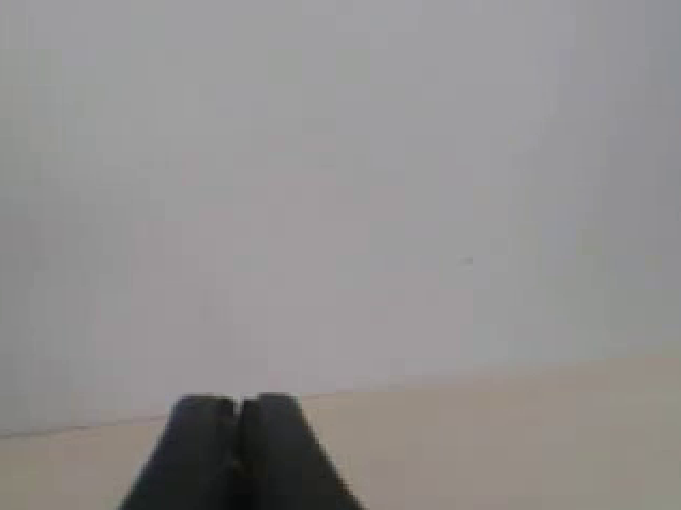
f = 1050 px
How far is point (523, 133) away from point (585, 436), in mm? Roughly is fine.

They're about 192 millimeters apart.

What depth does the camera see point (97, 121) at, in mm? Roughly is fine.

I'd say 633 millimeters.

For point (557, 204) and point (585, 436), whose distance to the camera is larger?

My answer is point (557, 204).

